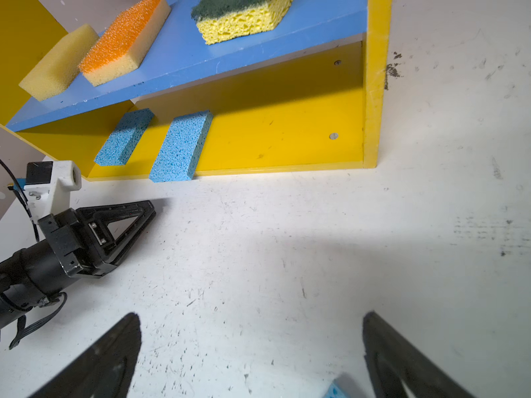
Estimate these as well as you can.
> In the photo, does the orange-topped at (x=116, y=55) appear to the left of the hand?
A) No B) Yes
B)
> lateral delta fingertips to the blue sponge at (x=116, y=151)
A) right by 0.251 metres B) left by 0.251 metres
B)
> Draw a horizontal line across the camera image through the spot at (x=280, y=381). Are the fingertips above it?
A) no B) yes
B)
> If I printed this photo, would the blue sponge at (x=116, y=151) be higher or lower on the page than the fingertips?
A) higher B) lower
A)
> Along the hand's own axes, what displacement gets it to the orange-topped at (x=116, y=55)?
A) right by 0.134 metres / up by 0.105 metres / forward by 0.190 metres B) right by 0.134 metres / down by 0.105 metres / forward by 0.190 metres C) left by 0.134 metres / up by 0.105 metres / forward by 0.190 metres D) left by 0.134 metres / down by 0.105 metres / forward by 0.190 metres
C)
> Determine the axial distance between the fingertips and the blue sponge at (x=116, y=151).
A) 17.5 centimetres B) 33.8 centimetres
B)
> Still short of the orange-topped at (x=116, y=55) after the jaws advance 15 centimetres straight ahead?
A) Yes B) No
A)
